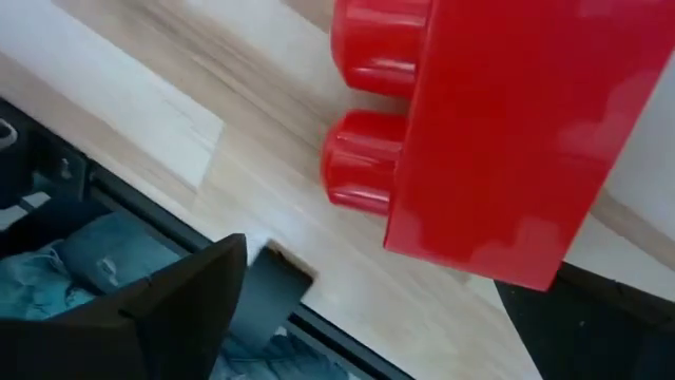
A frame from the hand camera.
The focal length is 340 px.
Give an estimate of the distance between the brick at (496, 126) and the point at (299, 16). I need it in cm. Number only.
6

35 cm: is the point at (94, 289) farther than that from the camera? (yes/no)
yes

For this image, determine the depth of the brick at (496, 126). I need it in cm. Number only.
6

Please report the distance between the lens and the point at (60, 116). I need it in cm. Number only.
14

